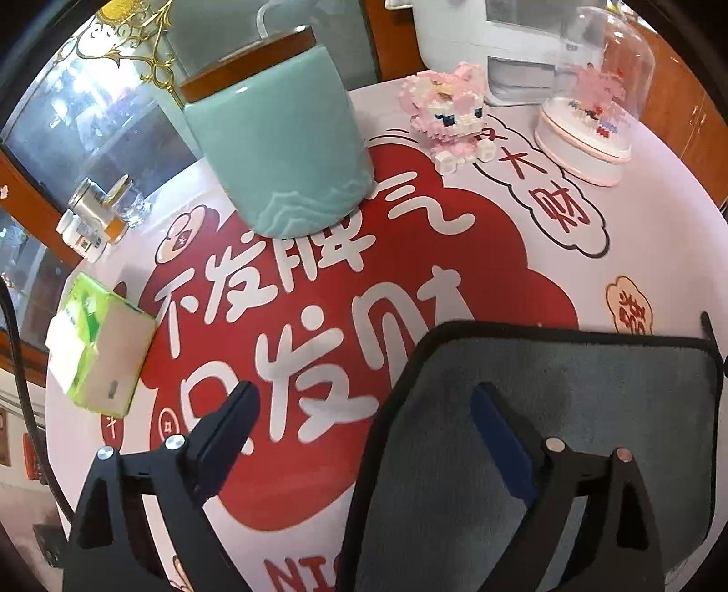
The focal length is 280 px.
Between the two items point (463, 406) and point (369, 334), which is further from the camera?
point (369, 334)

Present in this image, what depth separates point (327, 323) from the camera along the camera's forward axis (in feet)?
0.558

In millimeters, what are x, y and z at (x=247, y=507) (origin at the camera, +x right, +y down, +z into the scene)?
(-70, 122, 130)

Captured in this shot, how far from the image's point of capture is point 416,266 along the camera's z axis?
17.4 centimetres

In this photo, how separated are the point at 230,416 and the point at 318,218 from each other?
0.449ft

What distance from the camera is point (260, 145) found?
0.125 metres

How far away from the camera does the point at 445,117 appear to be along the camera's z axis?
16.3 centimetres

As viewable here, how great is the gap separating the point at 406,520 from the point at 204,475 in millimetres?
100

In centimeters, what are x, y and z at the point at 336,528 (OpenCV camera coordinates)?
(-1.4, 12.0, 11.9)

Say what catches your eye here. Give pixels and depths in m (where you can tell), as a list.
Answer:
- pink brick cat (451, 119): 0.164 m
- green tissue pack (100, 346)
- teal cup (278, 155): 0.134 m
- grey towel (592, 410): 0.108 m

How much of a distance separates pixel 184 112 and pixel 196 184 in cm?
20.8

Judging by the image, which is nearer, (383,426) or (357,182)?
(383,426)

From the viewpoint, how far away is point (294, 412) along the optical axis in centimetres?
15.1

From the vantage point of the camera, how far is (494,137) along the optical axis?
0.217 meters

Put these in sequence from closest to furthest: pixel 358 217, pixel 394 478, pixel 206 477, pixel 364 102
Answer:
pixel 206 477, pixel 394 478, pixel 358 217, pixel 364 102

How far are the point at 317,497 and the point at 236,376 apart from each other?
9.2cm

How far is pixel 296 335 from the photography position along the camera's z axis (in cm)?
17.1

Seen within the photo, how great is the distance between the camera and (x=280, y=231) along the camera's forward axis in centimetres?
18.1
